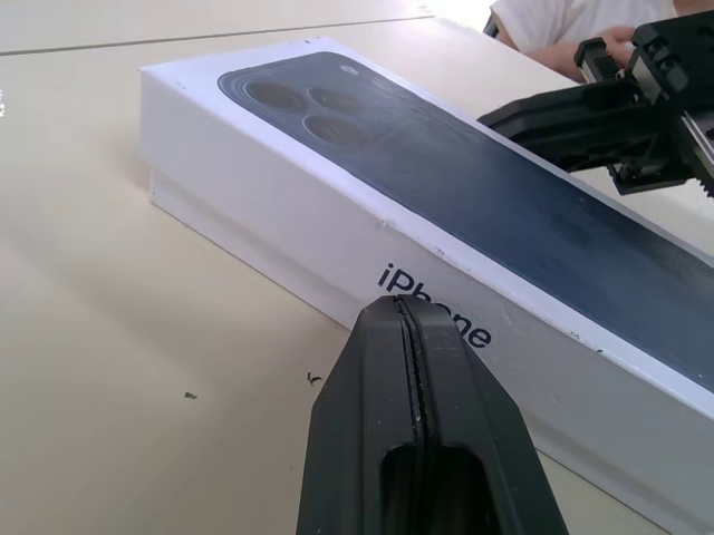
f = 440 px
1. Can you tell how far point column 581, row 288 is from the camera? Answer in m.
0.10
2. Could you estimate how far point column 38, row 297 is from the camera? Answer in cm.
10
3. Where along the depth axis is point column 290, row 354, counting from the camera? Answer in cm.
11
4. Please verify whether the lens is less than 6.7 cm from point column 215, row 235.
no
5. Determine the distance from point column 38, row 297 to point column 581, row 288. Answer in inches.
5
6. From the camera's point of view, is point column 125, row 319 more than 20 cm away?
no
